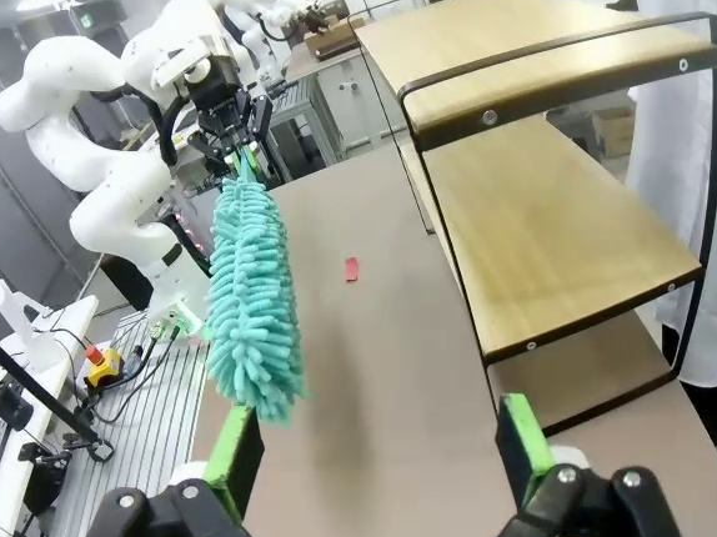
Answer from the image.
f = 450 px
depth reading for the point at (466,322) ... 56 centimetres
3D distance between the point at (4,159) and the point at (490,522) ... 482 centimetres
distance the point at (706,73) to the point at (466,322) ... 43 centimetres
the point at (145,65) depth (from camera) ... 59 centimetres
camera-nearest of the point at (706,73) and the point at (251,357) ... the point at (251,357)
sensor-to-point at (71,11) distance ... 406 centimetres
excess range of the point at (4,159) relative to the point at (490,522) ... 296 centimetres
